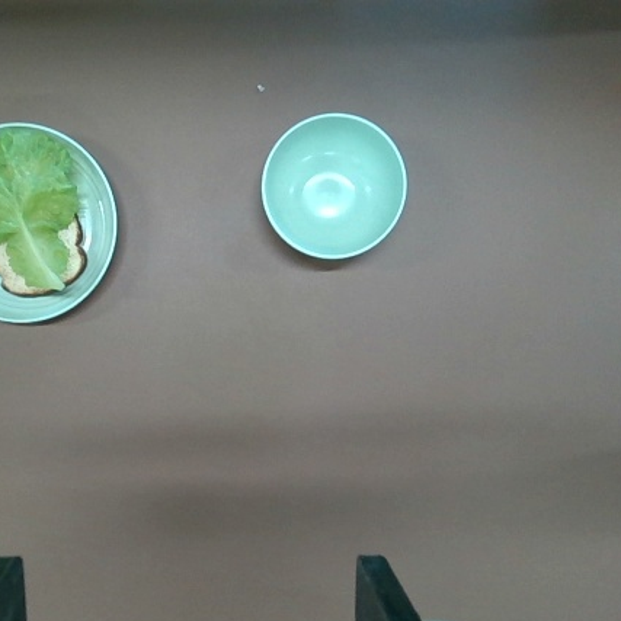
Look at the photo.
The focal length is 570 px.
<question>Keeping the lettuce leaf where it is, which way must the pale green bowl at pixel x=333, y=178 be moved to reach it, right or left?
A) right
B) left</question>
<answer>B)</answer>
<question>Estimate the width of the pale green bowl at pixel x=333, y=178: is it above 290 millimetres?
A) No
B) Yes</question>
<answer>A)</answer>
